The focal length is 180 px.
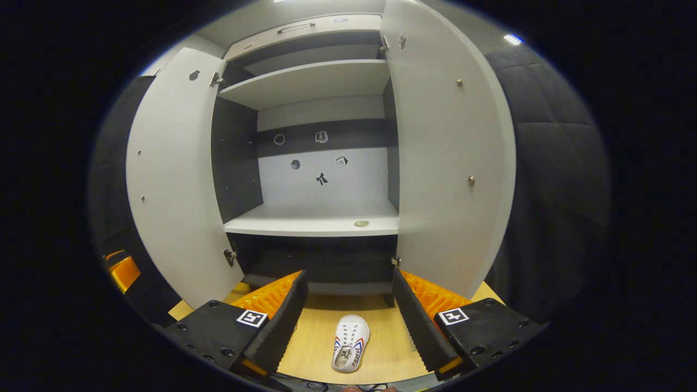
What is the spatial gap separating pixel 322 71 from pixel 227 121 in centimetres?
31.9

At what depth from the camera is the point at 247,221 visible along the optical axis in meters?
0.43

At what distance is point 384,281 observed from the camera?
1.352ft

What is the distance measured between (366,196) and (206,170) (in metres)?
0.54

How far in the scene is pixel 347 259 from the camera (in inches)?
21.19

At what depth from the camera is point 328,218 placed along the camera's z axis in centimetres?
44.7

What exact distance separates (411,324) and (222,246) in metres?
0.47

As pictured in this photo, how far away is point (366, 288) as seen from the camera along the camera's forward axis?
39.3 centimetres

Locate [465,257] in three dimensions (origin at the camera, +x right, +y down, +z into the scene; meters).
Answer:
(0.109, 0.060, 0.126)

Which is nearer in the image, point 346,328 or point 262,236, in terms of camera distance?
point 346,328

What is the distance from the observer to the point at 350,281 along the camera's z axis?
0.42 m

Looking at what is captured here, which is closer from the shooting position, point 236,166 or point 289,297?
point 289,297

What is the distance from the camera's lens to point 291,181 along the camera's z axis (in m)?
0.64

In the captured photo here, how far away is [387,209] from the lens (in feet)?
1.65

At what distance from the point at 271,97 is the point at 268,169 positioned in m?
0.32

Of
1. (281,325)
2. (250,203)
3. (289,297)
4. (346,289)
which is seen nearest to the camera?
(281,325)

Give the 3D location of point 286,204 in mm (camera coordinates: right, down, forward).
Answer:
(-231, 21, 607)

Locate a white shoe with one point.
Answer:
(350, 343)
